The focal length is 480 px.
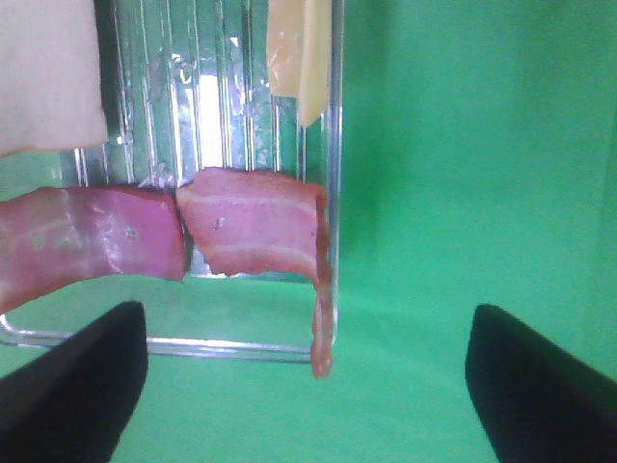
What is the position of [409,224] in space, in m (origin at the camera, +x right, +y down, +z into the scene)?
(0.045, 0.004, 0.215)

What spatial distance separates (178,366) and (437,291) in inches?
5.31

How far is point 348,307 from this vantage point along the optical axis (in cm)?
22.9

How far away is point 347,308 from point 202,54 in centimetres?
13.0

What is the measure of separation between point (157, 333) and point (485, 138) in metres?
0.153

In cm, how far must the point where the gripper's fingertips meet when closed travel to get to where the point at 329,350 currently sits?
2.2

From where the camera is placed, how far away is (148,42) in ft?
0.660

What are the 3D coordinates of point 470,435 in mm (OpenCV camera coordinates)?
(81, 110, 243)

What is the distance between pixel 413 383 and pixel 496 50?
0.156 metres

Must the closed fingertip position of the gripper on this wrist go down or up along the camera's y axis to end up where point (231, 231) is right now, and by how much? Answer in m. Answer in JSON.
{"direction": "up", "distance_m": 0.024}

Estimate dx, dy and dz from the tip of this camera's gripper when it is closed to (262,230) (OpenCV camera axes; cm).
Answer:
(-2.1, -2.4, 9.3)

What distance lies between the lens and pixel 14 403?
0.238 feet

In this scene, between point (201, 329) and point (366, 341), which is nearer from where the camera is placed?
point (201, 329)

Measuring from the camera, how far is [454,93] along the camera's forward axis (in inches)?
7.77

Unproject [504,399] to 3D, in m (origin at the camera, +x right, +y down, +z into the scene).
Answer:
(0.041, 0.039, 0.103)

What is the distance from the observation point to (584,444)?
77mm

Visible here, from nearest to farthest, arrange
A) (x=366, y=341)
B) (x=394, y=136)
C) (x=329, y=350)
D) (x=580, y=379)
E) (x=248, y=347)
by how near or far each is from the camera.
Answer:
(x=580, y=379) < (x=329, y=350) < (x=248, y=347) < (x=394, y=136) < (x=366, y=341)

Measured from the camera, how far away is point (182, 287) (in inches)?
9.13

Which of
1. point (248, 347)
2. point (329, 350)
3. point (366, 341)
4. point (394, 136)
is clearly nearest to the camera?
point (329, 350)

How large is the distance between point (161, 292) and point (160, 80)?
10.0cm

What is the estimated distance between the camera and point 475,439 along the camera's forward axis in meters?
0.244

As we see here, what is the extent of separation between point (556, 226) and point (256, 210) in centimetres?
12.9

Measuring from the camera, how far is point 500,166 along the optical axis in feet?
0.669

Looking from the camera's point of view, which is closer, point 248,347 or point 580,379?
point 580,379

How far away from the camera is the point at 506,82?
0.638 ft

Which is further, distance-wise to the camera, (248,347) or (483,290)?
(483,290)

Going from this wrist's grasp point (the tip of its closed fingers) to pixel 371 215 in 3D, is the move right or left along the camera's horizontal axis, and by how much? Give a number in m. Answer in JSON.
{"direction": "right", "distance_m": 0.028}
